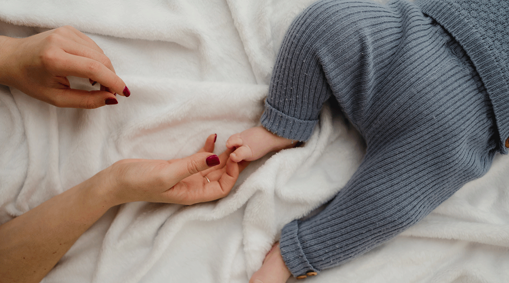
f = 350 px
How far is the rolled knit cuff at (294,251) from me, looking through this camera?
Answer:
Approx. 46.1 cm.
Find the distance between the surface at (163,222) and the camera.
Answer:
Approx. 48.4 cm.
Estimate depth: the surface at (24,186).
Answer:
Approx. 46.2 cm.
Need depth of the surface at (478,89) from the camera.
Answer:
Approx. 43.4 cm.
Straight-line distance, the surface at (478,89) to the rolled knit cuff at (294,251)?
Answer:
Approx. 31.1 cm.
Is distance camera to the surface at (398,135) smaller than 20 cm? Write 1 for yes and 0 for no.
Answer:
0
